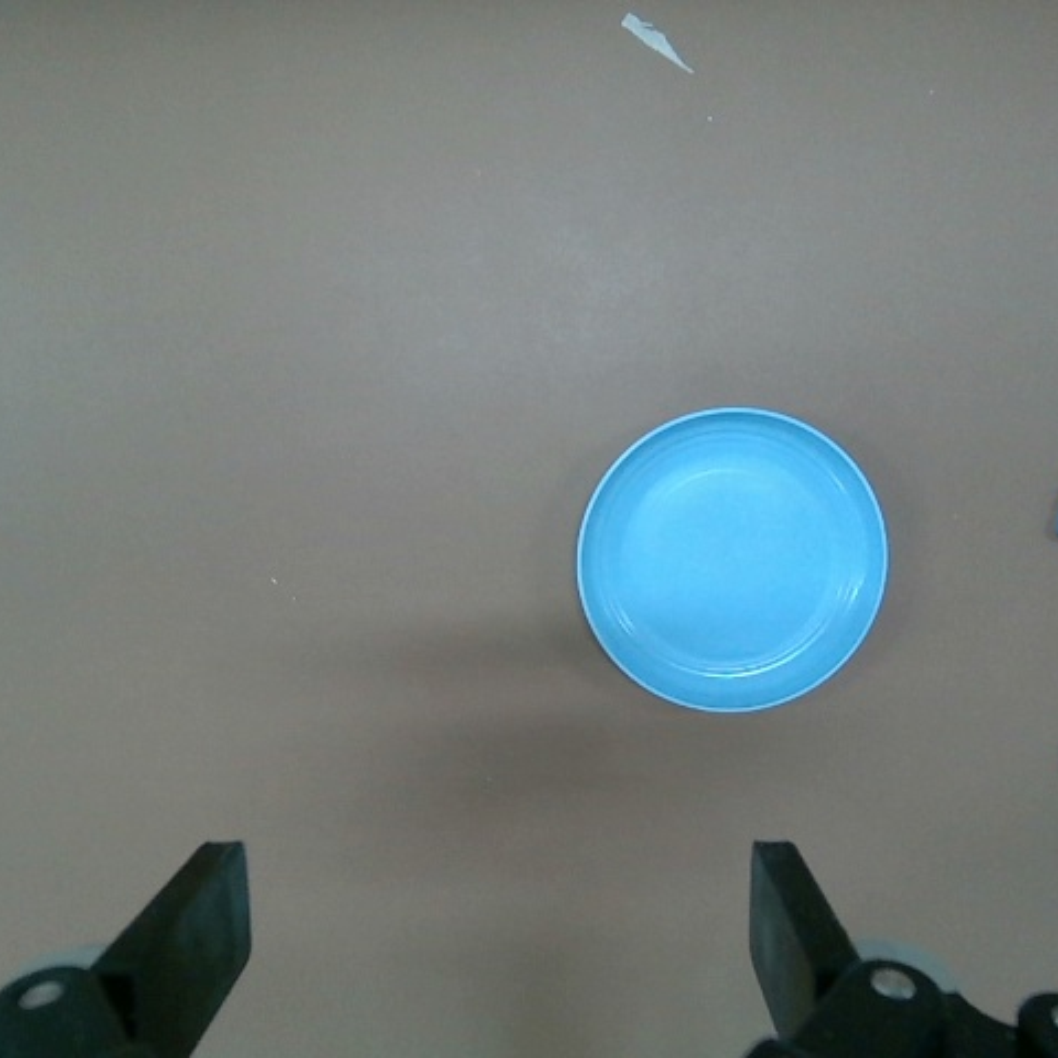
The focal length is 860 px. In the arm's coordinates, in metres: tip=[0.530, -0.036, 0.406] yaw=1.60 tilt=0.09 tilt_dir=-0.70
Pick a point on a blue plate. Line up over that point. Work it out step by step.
Blue plate: at (732, 538)
Going straight down, the gripper lands at: (576, 542)
Gap right in the picture ≈ 0.103 m
Gap up in the picture ≈ -0.003 m
Picture right, in the arm's axes = (cos(yaw), sin(yaw)) = (cos(1.60), sin(1.60)) = (-0.029, 1.000)
Picture up, in the arm's axes = (-sin(yaw), cos(yaw)) = (-1.000, -0.029)
Move = gap right × picture right + gap up × picture up = 0.103 × (-0.029, 1.000) + (-0.003) × (-1.000, -0.029) = (0.000, 0.103) m
New position = tip + move = (0.530, -0.036) + (0.000, 0.103) = (0.530, 0.067) m
Distance to move = √(0.000² + 0.103²) = 0.103 m
Lined up already (within 0.02 m)? 0.103 ≥ 0.02, so no
